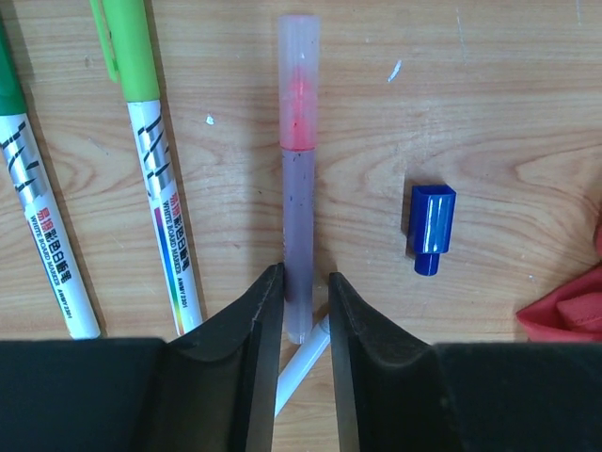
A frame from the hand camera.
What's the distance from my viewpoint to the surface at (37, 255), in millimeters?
about 147 millimeters
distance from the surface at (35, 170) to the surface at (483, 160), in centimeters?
about 15.7 centimeters
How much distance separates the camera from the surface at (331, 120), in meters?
about 0.126 meters
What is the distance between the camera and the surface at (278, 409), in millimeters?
about 177 millimeters
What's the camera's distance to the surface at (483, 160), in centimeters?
about 13.2 centimeters
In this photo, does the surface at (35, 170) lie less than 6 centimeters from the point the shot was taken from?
no
